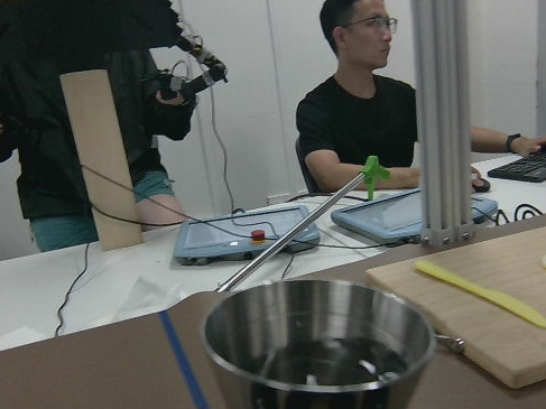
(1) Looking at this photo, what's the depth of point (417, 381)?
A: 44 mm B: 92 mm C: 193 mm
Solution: C
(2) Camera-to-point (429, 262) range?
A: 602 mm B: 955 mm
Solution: A
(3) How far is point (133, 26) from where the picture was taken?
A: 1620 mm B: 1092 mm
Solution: B
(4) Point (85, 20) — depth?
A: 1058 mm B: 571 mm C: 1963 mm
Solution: A
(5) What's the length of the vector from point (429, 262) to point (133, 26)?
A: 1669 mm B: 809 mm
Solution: B
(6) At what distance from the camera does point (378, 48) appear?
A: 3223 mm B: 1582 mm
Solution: B
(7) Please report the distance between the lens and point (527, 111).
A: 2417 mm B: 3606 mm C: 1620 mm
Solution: A
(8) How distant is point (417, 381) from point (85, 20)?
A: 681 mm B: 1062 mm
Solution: B
